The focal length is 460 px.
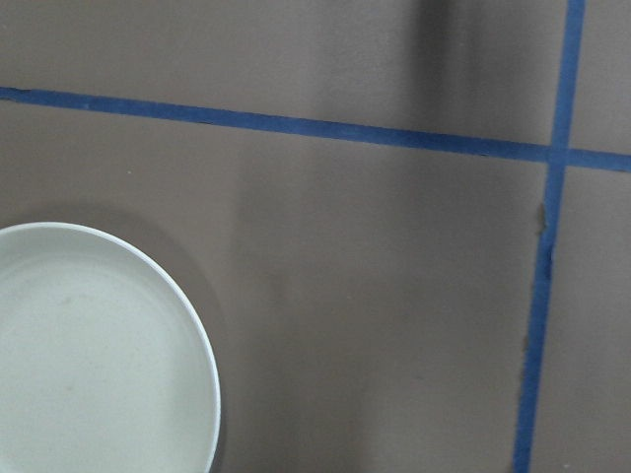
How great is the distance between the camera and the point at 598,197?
0.863 ft

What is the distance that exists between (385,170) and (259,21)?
12.1 cm

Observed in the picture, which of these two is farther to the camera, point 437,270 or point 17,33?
point 17,33

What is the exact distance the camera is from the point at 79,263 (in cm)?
28.3

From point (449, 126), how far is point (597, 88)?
8.8 centimetres

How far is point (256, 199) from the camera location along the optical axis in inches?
11.04

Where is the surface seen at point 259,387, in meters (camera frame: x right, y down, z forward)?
(-0.035, 0.094, 0.279)

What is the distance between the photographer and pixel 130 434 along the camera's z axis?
28.2 cm

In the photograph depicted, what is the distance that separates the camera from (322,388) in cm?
27.5

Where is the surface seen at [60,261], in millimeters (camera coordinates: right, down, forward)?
(-159, 17, 283)

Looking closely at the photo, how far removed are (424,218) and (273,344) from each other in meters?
0.119

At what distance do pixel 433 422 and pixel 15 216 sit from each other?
293mm

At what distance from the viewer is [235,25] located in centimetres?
28.4

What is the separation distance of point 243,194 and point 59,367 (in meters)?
0.160

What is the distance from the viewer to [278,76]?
28.1cm

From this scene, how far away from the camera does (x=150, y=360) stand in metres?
0.282

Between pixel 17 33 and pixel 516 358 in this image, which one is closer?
pixel 516 358

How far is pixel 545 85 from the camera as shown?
0.874 ft

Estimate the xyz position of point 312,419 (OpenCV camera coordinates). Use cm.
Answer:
(-0.3, 11.2, 27.6)

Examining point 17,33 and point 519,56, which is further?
point 17,33

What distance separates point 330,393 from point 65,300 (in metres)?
0.176
